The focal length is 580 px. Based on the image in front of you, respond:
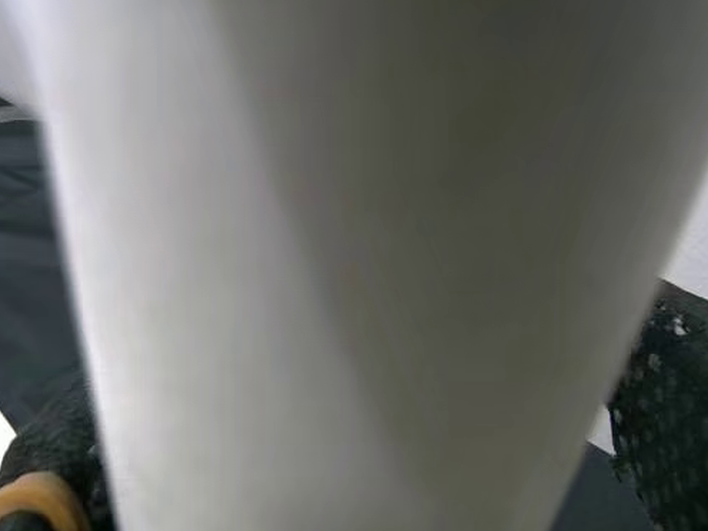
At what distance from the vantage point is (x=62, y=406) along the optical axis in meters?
0.068

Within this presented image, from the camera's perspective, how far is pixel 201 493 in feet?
0.209

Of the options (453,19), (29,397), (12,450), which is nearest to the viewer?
(453,19)

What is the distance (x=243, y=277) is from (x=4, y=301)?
12.79 inches

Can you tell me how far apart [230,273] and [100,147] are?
0.023m

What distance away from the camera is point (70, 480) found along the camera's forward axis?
62mm

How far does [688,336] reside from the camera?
0.068m

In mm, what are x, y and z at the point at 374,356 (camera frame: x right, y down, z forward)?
(2, 9, 55)

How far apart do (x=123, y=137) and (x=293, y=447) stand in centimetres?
3.7

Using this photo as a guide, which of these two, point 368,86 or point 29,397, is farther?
point 29,397

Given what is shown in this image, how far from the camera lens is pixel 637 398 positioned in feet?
0.242

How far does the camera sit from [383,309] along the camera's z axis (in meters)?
0.053

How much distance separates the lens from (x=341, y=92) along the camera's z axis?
0.047 meters

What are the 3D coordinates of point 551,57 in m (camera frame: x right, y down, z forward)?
(0.016, -0.017, 0.046)

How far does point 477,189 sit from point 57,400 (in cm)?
5.6

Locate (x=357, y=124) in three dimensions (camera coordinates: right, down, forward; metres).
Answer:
(0.000, -0.012, 0.047)

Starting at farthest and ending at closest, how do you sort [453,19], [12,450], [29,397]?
1. [29,397]
2. [12,450]
3. [453,19]

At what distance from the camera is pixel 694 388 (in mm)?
66

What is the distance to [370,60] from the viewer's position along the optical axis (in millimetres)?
45

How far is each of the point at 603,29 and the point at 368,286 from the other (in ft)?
0.096

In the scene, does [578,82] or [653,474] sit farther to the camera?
[653,474]

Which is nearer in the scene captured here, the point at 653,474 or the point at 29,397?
the point at 653,474
